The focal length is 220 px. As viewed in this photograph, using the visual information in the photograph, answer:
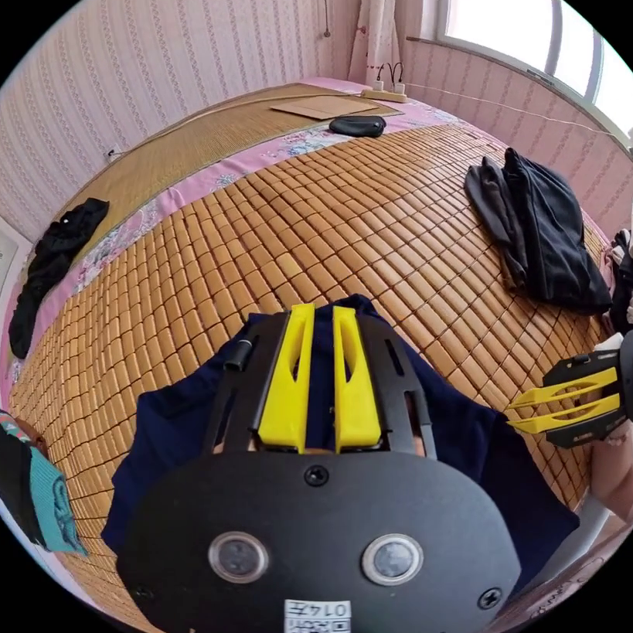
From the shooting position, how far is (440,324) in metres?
0.236

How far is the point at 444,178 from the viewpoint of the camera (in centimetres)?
35.0

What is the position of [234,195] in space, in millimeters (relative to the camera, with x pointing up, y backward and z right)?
(232, -365, -161)

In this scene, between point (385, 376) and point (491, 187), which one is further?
point (491, 187)

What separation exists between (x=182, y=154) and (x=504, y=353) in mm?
941

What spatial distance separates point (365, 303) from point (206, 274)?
8.82 inches

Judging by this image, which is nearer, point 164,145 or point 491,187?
point 491,187

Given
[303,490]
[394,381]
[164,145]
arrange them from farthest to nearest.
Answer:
[164,145] > [394,381] > [303,490]

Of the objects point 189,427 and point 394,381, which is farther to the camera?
point 189,427

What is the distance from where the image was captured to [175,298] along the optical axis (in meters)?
0.277

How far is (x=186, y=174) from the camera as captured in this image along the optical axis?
437 mm

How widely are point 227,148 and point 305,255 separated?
0.496 metres

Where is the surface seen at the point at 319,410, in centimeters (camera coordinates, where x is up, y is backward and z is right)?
(-9.5, -20.8, 0.3)

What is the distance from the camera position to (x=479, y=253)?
27.0 cm

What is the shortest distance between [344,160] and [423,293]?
13.29 inches

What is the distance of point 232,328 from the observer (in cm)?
25.4

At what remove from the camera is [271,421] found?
0.066 m

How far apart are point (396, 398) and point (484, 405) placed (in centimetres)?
21.3

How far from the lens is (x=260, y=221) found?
12.81 inches

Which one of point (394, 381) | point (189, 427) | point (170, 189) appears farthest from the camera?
point (170, 189)

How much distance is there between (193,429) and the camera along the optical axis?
206 millimetres

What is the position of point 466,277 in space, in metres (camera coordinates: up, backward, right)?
(0.053, -0.258, 0.210)

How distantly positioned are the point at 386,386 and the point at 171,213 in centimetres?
49.0
